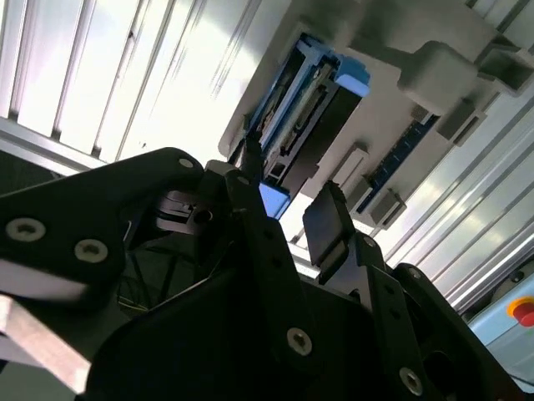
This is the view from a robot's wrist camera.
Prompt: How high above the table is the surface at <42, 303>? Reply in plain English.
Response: It's 27.7 cm up.

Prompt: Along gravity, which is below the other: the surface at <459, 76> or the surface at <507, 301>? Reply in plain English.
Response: The surface at <507, 301> is lower.

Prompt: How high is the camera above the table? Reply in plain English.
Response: It's 32.1 cm up.

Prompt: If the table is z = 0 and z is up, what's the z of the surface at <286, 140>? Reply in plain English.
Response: Its height is 15.5 cm.

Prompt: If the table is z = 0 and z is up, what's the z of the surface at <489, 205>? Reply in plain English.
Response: Its height is 0.0 cm.

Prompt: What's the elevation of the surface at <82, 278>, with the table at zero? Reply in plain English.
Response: Its height is 27.7 cm.

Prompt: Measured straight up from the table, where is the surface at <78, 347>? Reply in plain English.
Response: It's 28.4 cm up.

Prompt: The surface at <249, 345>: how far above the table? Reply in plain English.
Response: It's 27.9 cm up.

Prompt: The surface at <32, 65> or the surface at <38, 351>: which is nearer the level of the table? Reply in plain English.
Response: It's the surface at <32, 65>.

